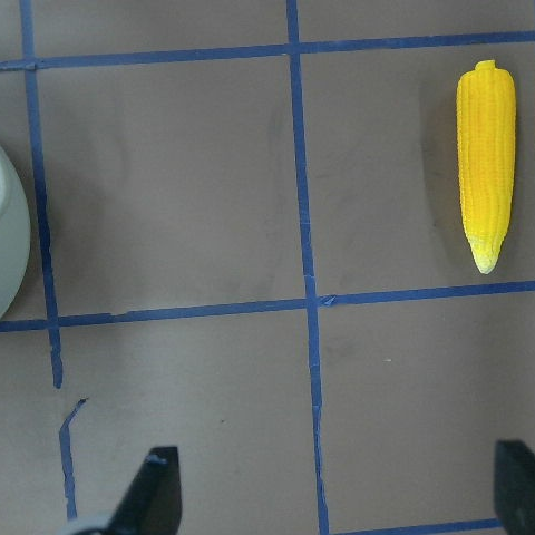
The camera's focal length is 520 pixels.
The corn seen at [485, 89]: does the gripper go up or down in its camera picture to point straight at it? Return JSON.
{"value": "up"}

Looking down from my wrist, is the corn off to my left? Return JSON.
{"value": false}

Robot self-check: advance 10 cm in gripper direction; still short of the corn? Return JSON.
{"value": true}

